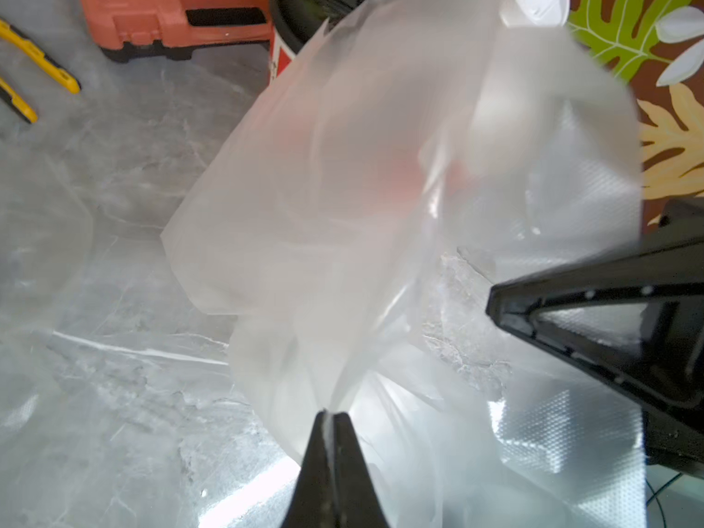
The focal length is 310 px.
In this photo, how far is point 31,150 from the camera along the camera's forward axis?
0.267m

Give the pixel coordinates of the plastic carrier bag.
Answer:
(345, 198)

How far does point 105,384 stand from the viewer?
0.265 m

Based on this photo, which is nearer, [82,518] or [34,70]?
[82,518]

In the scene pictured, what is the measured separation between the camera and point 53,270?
0.259m

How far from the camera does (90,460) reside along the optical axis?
0.253 metres

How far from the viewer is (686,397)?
0.388 feet

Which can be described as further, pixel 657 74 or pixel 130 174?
pixel 657 74

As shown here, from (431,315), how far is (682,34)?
557 millimetres

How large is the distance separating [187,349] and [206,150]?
0.200 meters

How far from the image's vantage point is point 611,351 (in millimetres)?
131

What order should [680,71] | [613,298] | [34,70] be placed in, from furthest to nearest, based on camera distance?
[680,71] > [34,70] > [613,298]

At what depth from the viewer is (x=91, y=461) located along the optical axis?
253mm

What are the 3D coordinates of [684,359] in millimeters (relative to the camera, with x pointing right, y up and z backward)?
(117, -31, -119)

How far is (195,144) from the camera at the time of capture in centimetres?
32.8

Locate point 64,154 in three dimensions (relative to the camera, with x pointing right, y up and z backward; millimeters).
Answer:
(-277, 99, -278)

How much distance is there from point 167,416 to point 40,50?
1.181ft

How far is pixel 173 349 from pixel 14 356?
120 mm
